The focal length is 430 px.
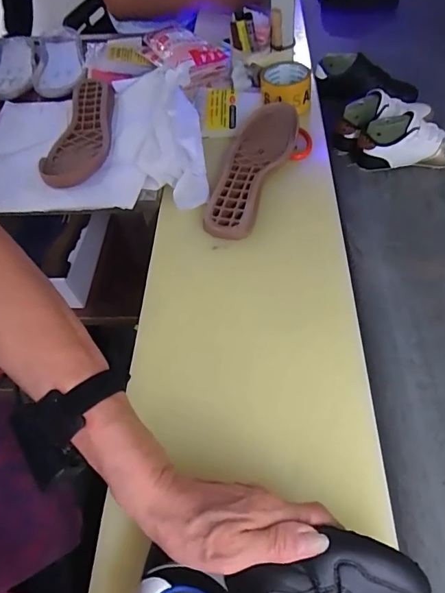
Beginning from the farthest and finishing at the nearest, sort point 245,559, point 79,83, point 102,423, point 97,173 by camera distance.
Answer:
point 79,83, point 97,173, point 102,423, point 245,559

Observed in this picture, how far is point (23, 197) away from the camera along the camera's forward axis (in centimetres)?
66.4

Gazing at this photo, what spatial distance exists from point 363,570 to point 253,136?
2.003 feet

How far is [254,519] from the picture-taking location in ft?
0.989

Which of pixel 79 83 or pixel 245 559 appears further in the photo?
pixel 79 83

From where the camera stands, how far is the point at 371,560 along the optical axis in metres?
0.295

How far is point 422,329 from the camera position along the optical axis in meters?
0.562

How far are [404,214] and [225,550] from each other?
0.580 metres

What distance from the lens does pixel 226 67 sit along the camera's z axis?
2.588 feet

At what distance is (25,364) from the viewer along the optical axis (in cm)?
32.4

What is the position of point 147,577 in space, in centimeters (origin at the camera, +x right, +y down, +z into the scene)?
(-5.5, 20.8, 32.0)

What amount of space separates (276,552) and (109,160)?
61.0 centimetres

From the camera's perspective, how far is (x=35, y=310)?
322 mm

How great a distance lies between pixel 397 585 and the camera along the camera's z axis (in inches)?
11.37

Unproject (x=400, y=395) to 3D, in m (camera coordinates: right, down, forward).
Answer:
(0.218, 0.120, 0.505)

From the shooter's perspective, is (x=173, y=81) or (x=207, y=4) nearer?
(x=173, y=81)

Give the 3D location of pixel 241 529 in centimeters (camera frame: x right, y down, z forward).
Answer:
(1.4, 16.1, 29.4)

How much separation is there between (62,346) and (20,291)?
50mm

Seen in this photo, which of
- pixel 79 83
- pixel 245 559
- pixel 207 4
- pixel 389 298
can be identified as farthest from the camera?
pixel 207 4

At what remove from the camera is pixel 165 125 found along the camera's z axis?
0.651 metres

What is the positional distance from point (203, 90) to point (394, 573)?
0.758 m

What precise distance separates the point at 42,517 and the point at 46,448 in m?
0.110

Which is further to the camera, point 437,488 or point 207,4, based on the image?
point 207,4
